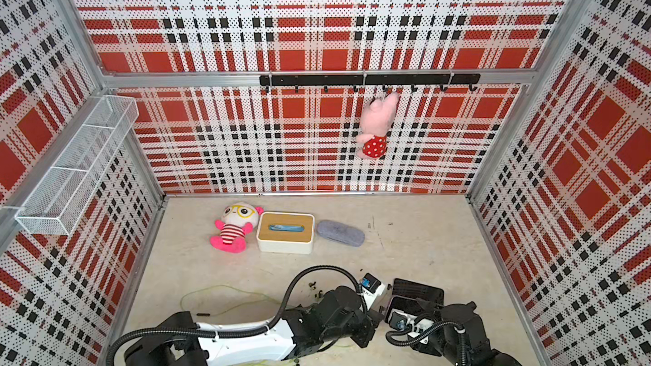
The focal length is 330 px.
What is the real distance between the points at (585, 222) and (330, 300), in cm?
65.8
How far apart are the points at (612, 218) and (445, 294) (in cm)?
41.5
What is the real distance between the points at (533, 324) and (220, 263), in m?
0.95
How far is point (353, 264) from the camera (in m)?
1.05
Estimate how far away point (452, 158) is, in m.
1.16
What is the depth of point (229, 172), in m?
1.22
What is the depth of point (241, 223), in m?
1.07
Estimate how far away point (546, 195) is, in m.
0.90
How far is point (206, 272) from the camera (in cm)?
103.5
